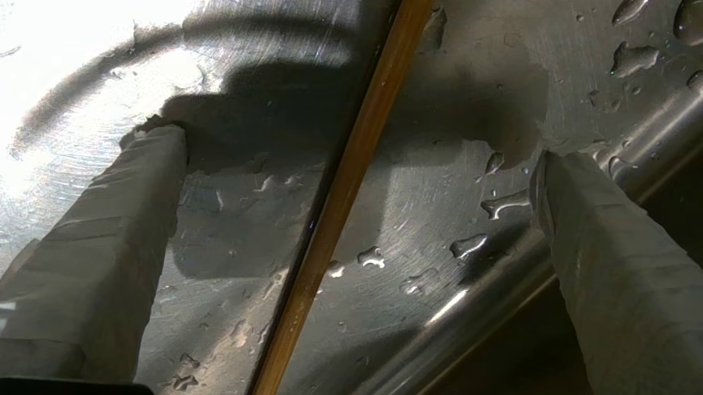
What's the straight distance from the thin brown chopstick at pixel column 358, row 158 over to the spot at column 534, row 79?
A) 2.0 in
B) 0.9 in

A)

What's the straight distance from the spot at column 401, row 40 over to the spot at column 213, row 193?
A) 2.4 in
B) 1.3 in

A)

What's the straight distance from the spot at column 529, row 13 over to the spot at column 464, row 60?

0.8 in

